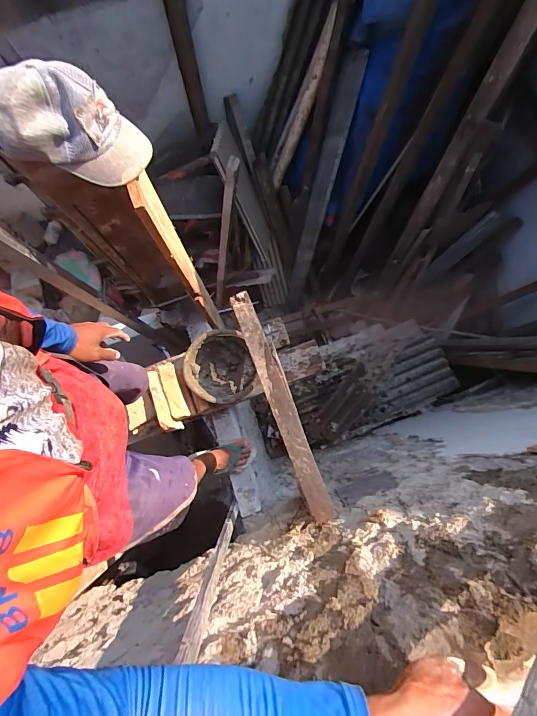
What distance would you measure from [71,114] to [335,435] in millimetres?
2322

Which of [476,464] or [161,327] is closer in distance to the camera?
[476,464]

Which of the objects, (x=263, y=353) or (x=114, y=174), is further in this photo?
(x=263, y=353)

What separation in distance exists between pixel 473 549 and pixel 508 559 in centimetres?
6.3

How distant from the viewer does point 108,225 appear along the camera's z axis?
0.912m

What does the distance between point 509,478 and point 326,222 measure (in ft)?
7.368

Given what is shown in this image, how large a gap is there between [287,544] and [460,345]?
7.085ft

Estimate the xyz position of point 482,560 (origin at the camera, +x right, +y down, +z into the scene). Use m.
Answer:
(0.333, 0.315, 0.592)

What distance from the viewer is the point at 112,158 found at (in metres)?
0.640

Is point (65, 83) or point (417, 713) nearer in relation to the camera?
point (417, 713)

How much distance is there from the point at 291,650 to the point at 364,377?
2216mm

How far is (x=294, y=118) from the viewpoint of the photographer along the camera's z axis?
205.1 cm

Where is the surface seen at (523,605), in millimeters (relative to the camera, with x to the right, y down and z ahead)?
(328, 317, 491)

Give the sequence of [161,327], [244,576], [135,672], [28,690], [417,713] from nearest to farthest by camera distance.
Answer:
[28,690], [417,713], [135,672], [244,576], [161,327]

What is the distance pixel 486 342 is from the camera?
2.426 meters

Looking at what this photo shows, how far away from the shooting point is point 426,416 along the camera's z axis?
2.457m

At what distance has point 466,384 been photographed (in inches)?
101.73

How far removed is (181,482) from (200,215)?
1.893 metres

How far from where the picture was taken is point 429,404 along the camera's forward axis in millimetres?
2660

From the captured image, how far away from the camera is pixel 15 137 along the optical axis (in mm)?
566

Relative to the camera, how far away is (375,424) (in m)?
2.627

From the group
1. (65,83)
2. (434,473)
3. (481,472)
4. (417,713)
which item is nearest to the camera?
(417,713)

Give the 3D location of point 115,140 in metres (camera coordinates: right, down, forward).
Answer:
(-0.266, -0.381, 0.636)
